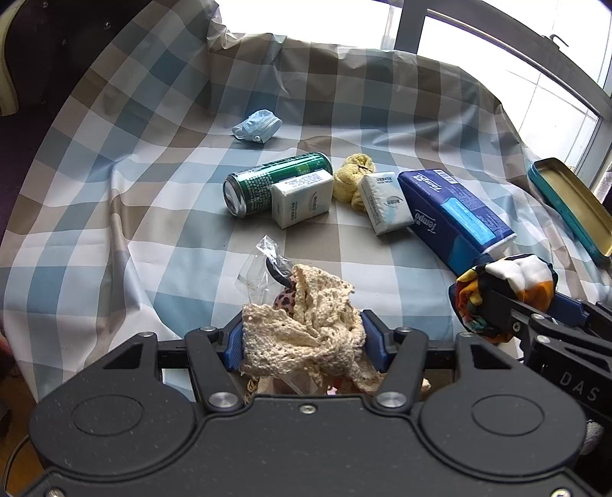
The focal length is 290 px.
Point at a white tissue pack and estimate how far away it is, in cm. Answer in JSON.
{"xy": [385, 204], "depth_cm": 34.1}
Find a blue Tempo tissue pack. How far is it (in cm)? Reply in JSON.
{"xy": [458, 226], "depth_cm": 30.3}
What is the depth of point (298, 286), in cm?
13.2
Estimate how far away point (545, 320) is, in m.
0.101
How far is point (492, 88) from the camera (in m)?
0.723
